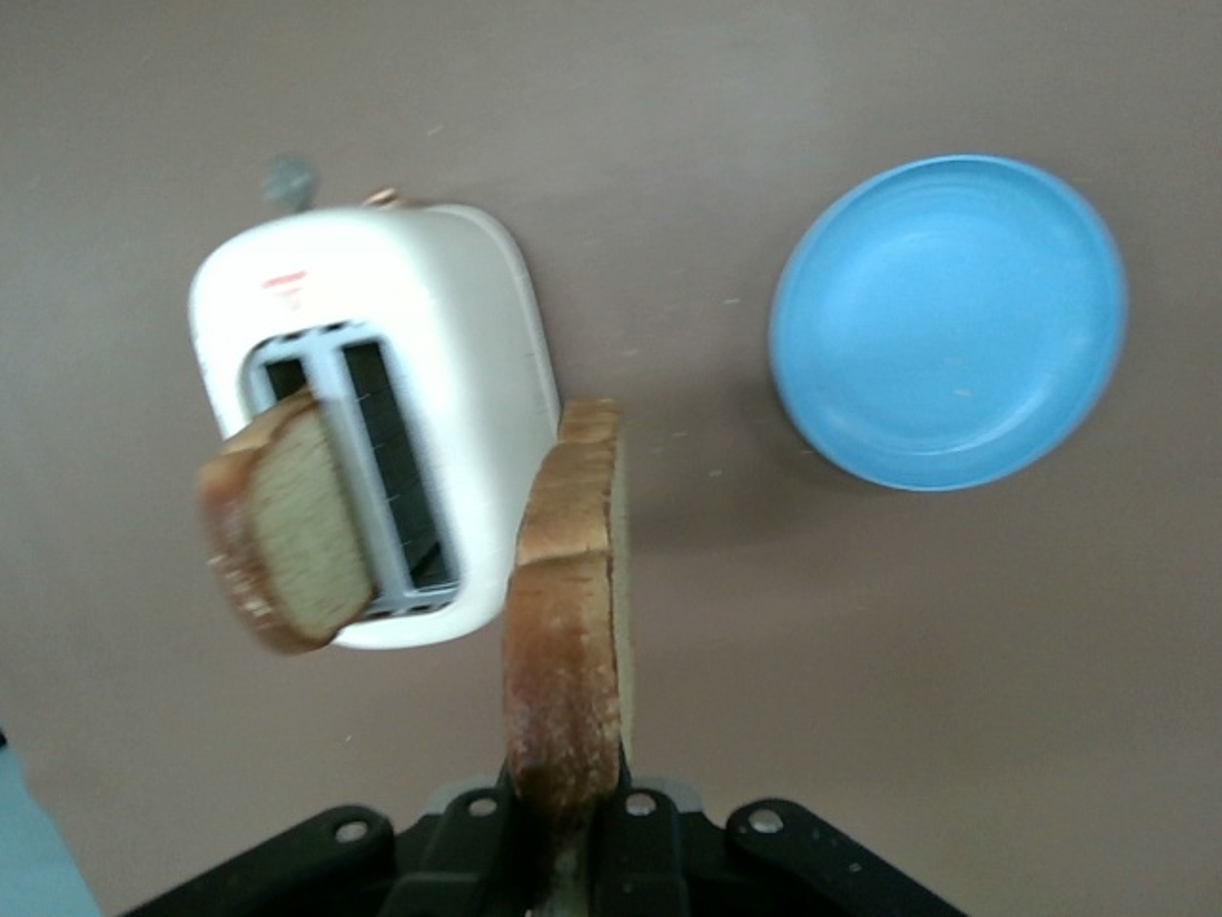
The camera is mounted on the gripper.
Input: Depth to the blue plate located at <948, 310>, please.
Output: Approx. 0.451 m.
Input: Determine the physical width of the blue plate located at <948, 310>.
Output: Approx. 0.202 m.
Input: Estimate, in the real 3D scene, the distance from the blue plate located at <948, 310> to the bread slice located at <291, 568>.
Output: Approx. 0.394 m.
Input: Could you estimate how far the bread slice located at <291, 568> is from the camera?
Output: Approx. 0.317 m.
